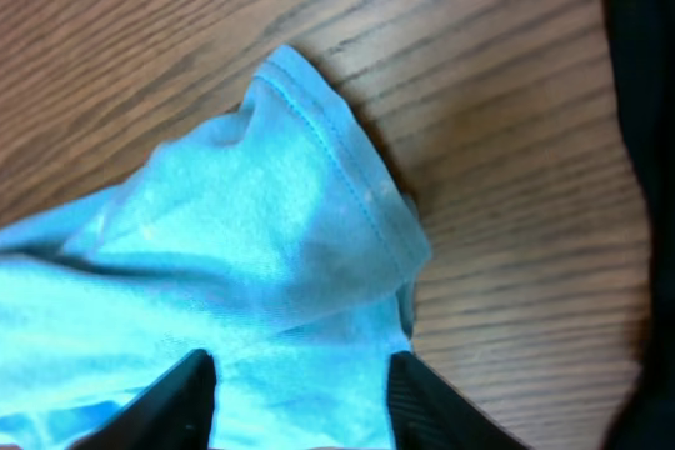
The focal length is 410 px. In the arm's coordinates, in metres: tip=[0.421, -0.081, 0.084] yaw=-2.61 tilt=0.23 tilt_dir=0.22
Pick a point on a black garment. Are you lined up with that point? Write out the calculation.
Black garment: at (655, 25)
Going straight down, the gripper lands at: (338, 255)
Error right in the image ≈ 0.091 m
Error up in the image ≈ 0.080 m
Image right, in the arm's axes = (cos(yaw), sin(yaw)) = (cos(-2.61), sin(-2.61)) = (-0.862, -0.507)
Image up, in the arm's axes = (-sin(yaw), cos(yaw)) = (0.507, -0.862)
Move = error right * image right + error up * image up = 0.091 * (-0.862, -0.507) + 0.080 * (0.507, -0.862) = (-0.038, -0.115) m
Goal = tip + move = (0.421, -0.081) + (-0.038, -0.115) = (0.383, -0.196) m
Length of the move = sqrt((-0.038)^2 + (-0.115)^2) = 0.121 m
Lined up (within 0.02 m)? 0.121 >= 0.02, so no
